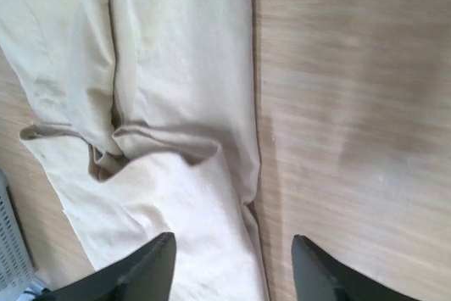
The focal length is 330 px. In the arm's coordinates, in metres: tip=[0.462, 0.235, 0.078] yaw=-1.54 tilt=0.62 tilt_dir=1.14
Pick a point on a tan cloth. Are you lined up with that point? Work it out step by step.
Tan cloth: pixel (175, 169)
Spot straight below the gripper: (290, 178)
Error right in the picture ≈ -0.066 m
Error up in the picture ≈ -0.003 m
Picture right, in the arm's axes = (cos(yaw), sin(yaw)) = (cos(-1.54), sin(-1.54)) = (0.031, -1.000)
Picture up, in the arm's axes = (-sin(yaw), cos(yaw)) = (1.000, 0.031)
Move = error right × picture right + error up × picture up = -0.066 × (0.031, -1.000) + (-0.003) × (1.000, 0.031) = (-0.005, 0.066) m
Goal = tip + move = (0.462, 0.235) + (-0.005, 0.066) = (0.457, 0.301) m
Length of the move = √((-0.005)² + 0.066²) = 0.066 m
Lined up (within 0.02 m)? 0.066 ≥ 0.02, so no
